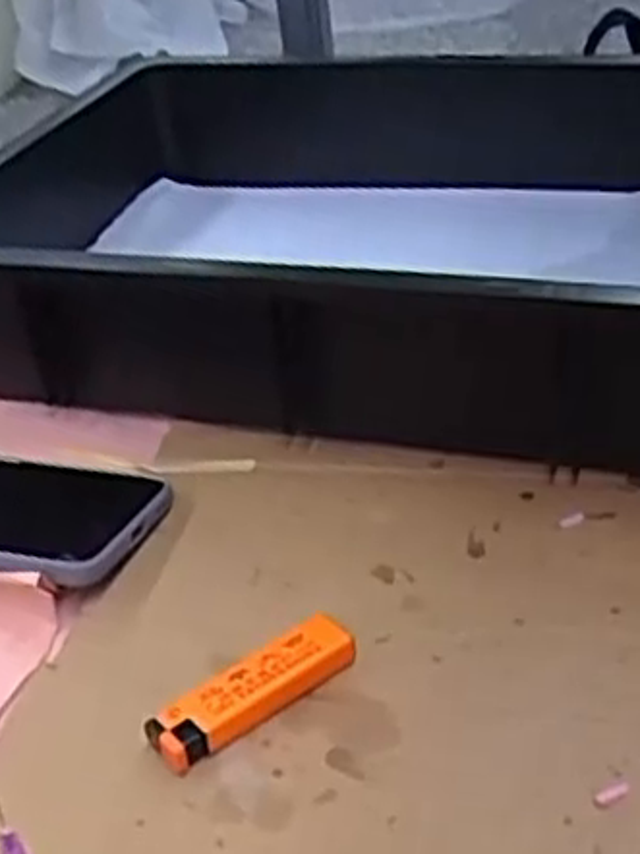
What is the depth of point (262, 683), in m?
0.436
